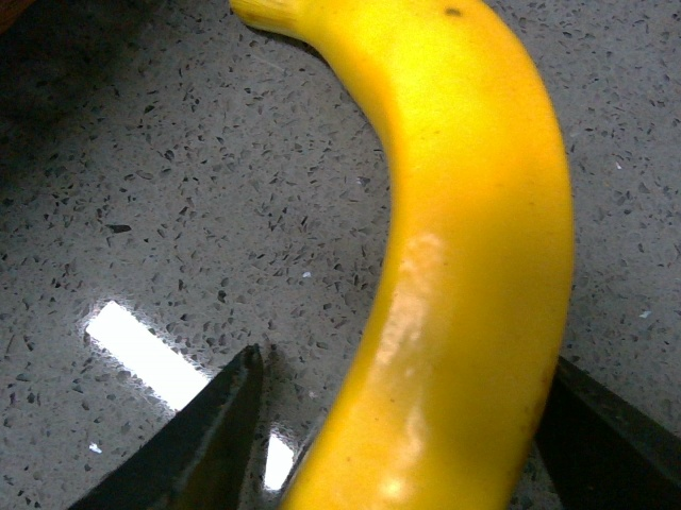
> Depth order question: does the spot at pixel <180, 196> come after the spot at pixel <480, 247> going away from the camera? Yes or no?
yes
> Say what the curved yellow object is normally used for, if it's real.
Eating, as a fruit.
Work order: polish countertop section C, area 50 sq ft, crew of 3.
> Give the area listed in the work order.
50 sq ft
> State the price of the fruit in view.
Can't tell its price from the photo.
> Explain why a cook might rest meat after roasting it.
Resting lets the juices settle so the meat stays moist when it's cut.
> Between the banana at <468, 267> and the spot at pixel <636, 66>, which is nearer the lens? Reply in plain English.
The banana at <468, 267>, it seems.
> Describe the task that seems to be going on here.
The gripper seems to be picking up or putting down a yellow banana on a speckled grey surface.
